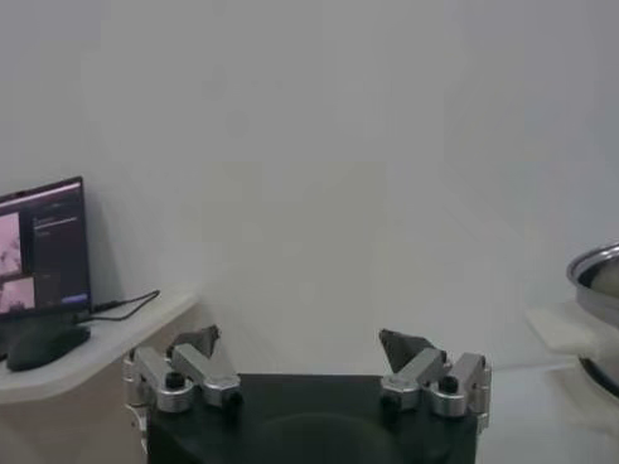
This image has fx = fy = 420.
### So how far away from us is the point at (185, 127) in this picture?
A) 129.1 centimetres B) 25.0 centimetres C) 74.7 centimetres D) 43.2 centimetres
C)

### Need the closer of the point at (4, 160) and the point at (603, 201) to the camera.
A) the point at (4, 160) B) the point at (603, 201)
B)

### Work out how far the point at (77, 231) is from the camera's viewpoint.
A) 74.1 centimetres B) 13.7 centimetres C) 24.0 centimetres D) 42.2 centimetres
A)

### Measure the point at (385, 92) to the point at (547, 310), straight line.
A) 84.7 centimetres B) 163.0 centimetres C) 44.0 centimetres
C)

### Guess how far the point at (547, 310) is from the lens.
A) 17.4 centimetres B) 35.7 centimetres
B)

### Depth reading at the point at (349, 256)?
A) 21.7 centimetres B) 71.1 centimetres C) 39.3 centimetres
B)

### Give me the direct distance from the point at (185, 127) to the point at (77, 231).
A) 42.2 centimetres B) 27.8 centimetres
B)

